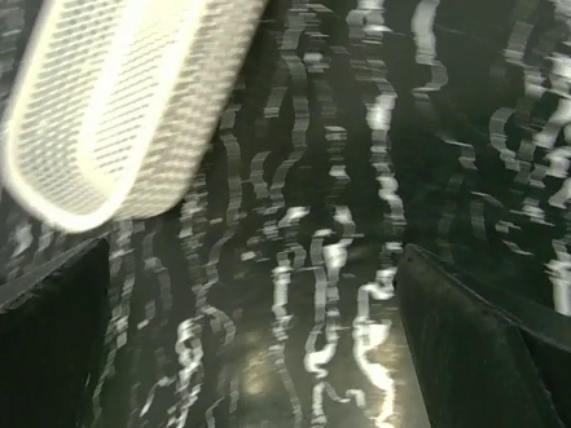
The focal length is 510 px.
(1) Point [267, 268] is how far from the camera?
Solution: 16.1 inches
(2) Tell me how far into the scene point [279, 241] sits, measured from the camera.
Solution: 16.0 inches
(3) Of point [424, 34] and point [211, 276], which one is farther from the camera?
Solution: Point [211, 276]
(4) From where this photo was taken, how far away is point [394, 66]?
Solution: 14.8 inches
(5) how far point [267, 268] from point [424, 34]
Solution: 8.4 inches
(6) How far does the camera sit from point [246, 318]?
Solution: 16.2 inches
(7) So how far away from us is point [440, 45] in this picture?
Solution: 14.1 inches
